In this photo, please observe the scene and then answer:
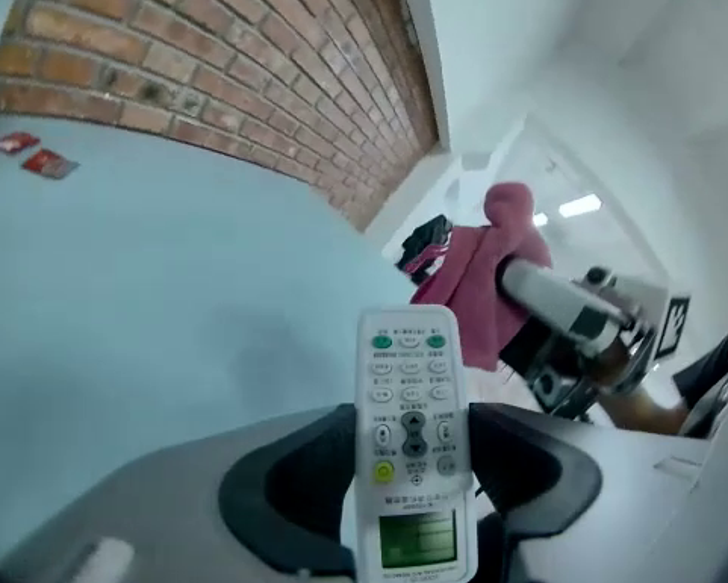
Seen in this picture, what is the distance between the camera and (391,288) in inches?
23.08

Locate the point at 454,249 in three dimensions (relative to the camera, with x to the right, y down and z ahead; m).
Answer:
(0.053, -0.026, 0.126)

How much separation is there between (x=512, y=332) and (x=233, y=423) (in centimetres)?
21.0

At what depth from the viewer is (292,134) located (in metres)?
0.631

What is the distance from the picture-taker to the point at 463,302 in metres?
0.123

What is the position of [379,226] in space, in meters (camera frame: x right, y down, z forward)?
(0.101, -0.469, 1.602)

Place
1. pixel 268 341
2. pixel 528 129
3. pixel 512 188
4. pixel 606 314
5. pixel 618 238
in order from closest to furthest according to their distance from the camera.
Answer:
1. pixel 606 314
2. pixel 512 188
3. pixel 268 341
4. pixel 528 129
5. pixel 618 238

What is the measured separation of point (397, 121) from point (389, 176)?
40.1 cm

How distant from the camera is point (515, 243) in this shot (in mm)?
110

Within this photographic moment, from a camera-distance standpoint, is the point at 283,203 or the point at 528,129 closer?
the point at 283,203

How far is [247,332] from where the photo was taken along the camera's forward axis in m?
0.222

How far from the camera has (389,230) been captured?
1.584 m

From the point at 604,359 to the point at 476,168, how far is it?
1913 mm

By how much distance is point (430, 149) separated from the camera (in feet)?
4.532

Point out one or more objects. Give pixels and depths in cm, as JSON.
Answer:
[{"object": "white remote control", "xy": [410, 444], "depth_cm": 7.6}]

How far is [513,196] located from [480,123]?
5.580 feet

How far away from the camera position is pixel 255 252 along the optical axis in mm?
330

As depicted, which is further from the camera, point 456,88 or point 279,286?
point 456,88
